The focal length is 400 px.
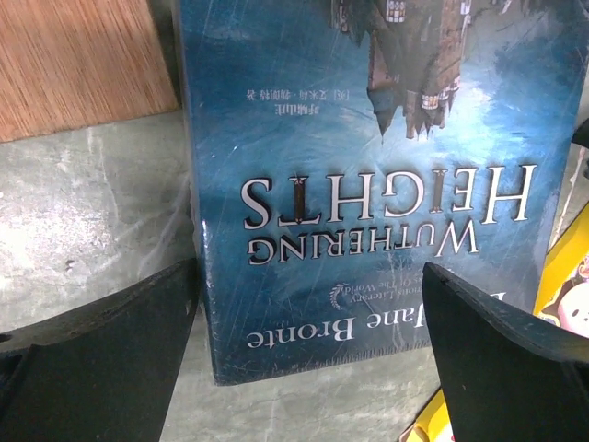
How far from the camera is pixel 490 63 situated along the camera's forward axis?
0.436ft

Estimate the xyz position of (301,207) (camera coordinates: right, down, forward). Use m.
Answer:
(0.003, -0.004, 0.135)

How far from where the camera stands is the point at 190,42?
11.3cm

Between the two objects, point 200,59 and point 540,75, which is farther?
point 540,75

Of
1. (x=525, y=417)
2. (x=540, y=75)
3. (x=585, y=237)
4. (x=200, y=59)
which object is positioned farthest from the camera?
(x=585, y=237)

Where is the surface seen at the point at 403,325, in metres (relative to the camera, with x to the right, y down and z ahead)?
(0.046, 0.044, 0.164)

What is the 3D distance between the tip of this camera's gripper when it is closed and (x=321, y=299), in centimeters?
1.2

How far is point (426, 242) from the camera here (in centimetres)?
15.2

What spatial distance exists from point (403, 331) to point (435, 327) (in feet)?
0.138

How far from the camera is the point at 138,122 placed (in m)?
0.137

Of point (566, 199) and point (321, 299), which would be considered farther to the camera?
point (566, 199)

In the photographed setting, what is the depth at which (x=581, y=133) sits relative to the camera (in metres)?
0.159

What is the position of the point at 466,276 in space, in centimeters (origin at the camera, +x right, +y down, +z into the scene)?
(7.3, 2.4, 16.2)

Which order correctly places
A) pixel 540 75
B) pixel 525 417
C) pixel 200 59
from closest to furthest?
pixel 525 417 → pixel 200 59 → pixel 540 75

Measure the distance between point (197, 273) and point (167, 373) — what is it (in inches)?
1.48

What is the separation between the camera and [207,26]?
112mm

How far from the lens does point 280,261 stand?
14.1 cm

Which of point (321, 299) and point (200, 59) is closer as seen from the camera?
point (200, 59)

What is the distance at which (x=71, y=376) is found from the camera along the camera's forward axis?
0.254 feet

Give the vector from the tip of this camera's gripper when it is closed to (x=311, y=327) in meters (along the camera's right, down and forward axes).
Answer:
(0.001, 0.023, 0.004)

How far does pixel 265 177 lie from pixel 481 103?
8.2 centimetres

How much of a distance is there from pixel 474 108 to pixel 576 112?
0.048 meters

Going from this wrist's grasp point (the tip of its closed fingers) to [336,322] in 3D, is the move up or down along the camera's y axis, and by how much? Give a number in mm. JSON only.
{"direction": "down", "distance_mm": 22}

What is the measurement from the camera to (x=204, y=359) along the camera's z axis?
0.173 m

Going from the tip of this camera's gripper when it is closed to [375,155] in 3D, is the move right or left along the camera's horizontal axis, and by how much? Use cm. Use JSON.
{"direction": "right", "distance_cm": 2.2}

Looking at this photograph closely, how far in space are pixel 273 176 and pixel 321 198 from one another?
18 millimetres

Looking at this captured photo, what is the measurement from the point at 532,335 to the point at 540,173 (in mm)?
101
